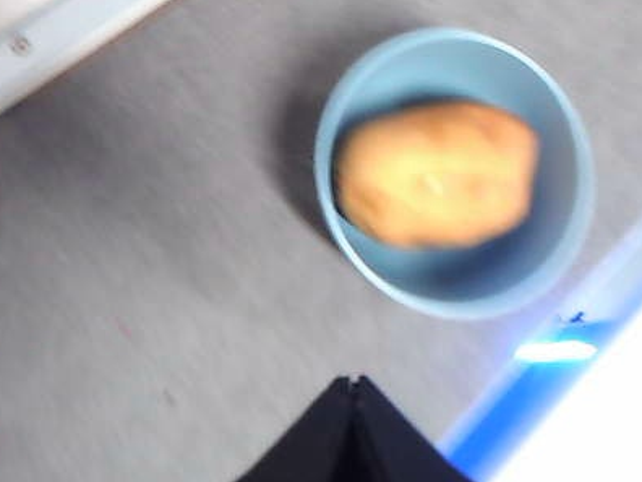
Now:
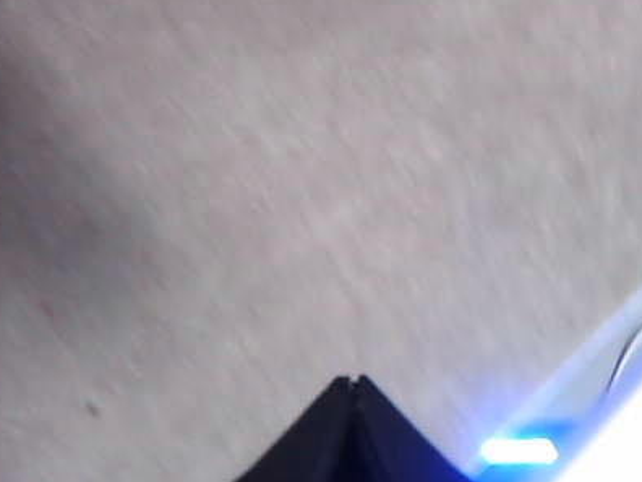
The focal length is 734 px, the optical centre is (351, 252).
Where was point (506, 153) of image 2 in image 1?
hidden
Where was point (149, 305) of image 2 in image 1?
[201, 314]
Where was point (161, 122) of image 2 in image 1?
[187, 163]
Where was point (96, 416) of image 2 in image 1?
[173, 403]
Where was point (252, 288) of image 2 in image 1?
[281, 286]
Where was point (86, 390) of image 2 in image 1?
[163, 386]
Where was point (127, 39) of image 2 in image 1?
[149, 99]
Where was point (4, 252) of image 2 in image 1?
[85, 291]
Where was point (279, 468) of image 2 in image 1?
on the gripper
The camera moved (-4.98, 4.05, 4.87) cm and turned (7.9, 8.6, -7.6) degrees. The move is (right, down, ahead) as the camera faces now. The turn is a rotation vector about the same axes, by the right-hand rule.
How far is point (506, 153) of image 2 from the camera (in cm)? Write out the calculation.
Match in image 1: hidden, so can't triangulate
Estimated depth ≈ 33.7 cm
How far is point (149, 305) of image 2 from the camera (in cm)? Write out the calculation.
Match in image 1: (201, 314)
Lens distortion: small
Without the rotation = (201, 314) rotated by (-7.9, -8.6, 7.6) degrees = (63, 393)
Parallax in y = 393 − 305 = 88 px
Pixels from centre = 393 − 252 = 141 px
Depth = (focal length × move down − pixels from centre × move ahead) / parallax = (734 × 4.05 − 141 × 4.87) / 88 = (2972.7 − 686.67) / 88 = 2286.03 / 88 = 26.0 cm
